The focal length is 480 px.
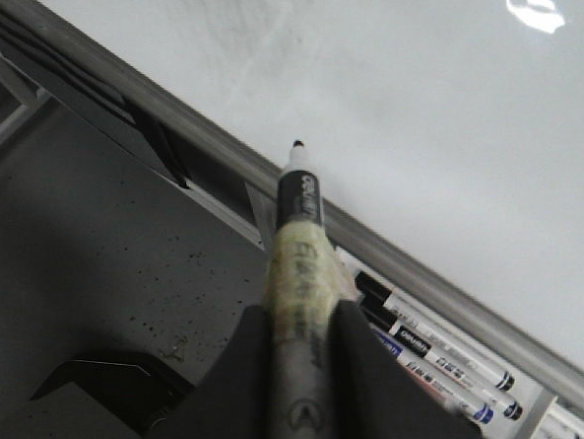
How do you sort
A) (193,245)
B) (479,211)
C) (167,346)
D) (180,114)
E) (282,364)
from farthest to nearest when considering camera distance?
(193,245) → (167,346) → (180,114) → (479,211) → (282,364)

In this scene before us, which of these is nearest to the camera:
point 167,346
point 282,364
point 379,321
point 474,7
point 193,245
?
point 282,364

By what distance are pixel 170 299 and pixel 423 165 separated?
94.5cm

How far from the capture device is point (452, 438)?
0.064m

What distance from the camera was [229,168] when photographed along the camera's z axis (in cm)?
28.4

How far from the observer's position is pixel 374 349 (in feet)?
0.295

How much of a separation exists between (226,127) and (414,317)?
222 mm

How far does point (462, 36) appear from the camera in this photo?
19.8 cm

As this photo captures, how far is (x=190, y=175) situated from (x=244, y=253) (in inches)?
19.13

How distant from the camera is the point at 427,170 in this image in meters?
0.229

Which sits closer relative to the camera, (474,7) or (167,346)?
(474,7)

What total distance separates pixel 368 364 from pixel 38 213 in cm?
125.0

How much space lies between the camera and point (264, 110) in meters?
0.260

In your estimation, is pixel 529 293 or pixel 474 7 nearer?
pixel 474 7

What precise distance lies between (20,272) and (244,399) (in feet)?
3.995

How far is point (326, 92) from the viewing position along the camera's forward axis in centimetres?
23.8

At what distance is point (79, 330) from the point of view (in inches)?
42.19

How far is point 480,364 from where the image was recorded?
14.92 inches

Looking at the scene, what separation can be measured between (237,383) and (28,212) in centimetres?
125.7

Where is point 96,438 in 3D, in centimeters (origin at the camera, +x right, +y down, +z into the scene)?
(-29.5, 32.9, 74.3)

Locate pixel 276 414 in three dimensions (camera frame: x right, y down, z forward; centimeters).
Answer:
(-0.3, 3.5, 8.9)

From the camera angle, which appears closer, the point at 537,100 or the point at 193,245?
the point at 537,100

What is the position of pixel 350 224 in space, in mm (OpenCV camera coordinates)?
(32, 3, 262)
